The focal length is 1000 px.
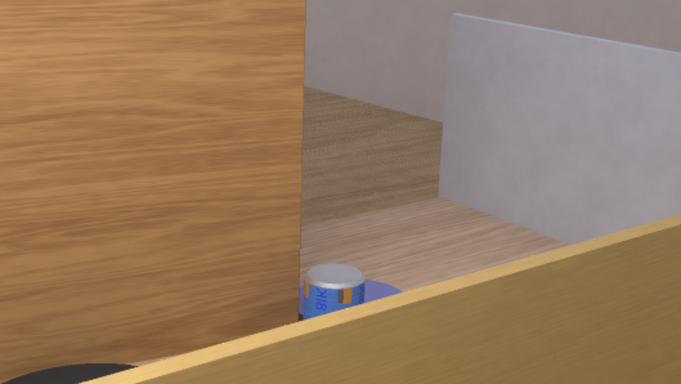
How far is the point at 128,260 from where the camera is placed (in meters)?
1.17

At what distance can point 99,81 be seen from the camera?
1.10 metres

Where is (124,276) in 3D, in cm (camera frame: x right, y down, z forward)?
(-25.2, 9.8, 117.3)

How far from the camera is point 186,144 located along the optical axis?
3.815 feet

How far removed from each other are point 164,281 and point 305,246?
445mm

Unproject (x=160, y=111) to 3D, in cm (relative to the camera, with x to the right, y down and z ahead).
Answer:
(-20.3, -9.1, 113.7)

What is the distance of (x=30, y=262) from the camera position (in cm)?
111.7

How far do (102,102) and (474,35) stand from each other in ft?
2.79

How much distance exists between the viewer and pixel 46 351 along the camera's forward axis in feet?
3.79

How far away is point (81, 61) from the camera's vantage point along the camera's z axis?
3.548 ft

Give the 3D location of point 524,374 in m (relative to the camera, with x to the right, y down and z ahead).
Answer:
(0.169, 0.167, 0.916)

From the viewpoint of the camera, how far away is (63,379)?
3.724 feet

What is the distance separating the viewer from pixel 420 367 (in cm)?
82.6

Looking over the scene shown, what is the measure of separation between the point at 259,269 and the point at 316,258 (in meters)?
0.32

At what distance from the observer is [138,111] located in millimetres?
1126
